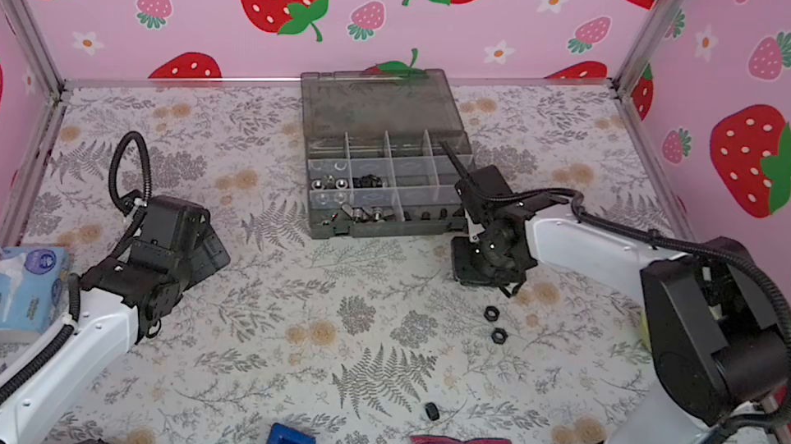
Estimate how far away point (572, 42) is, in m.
1.208
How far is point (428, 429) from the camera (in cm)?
82.1
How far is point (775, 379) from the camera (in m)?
0.484
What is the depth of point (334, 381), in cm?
86.0
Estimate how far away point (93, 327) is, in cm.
54.1
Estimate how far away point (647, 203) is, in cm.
105.4
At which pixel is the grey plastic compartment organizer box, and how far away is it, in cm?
(384, 148), 112.3 cm
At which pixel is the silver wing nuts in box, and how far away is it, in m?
(360, 216), 1.020 m
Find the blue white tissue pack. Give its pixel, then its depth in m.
(19, 298), 0.867 m
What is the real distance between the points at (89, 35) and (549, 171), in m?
0.917
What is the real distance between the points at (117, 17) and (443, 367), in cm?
84.7
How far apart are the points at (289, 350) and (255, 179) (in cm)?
32.0
